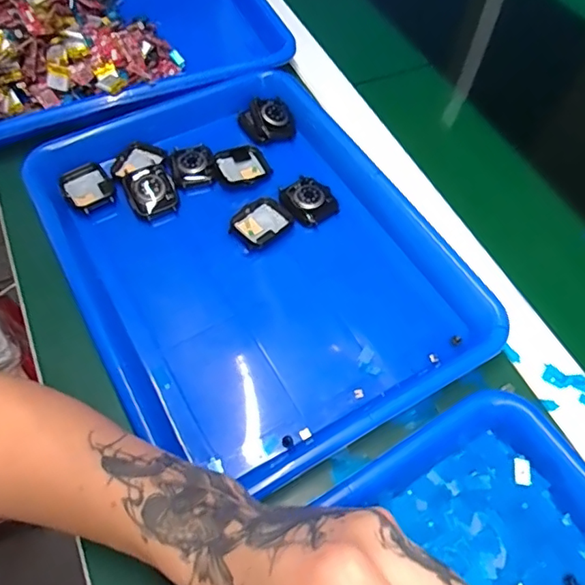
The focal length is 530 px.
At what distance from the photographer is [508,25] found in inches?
35.03

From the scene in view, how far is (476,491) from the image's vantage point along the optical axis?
12.73 inches

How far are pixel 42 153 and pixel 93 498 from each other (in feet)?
0.982

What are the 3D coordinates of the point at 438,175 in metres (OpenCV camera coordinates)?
(0.310, -0.249, 1.137)

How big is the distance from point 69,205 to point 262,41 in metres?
0.322

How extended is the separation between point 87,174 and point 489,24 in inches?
29.49

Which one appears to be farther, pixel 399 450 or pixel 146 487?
pixel 399 450

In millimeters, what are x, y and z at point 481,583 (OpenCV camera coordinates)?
(105, 161, 296)

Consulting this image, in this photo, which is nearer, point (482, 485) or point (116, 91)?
point (482, 485)

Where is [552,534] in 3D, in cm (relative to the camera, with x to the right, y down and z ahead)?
(15.1, 14.1, 31.0)

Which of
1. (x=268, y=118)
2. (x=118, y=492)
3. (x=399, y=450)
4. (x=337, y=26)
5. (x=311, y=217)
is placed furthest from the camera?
(x=337, y=26)

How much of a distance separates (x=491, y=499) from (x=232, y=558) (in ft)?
0.590

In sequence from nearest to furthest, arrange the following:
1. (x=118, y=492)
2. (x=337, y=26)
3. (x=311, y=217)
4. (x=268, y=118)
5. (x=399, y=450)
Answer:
(x=118, y=492) → (x=399, y=450) → (x=311, y=217) → (x=268, y=118) → (x=337, y=26)

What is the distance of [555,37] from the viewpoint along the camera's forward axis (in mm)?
899

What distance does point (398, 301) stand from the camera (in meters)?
0.401

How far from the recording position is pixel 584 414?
0.354 m

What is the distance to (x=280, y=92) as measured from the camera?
492 millimetres

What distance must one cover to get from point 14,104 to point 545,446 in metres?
0.501

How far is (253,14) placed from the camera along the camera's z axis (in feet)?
2.013

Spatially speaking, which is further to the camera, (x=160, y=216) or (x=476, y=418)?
(x=160, y=216)

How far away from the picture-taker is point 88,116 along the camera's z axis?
46.2 cm

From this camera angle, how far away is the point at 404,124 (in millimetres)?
1050

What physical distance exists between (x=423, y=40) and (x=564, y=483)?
0.815 meters
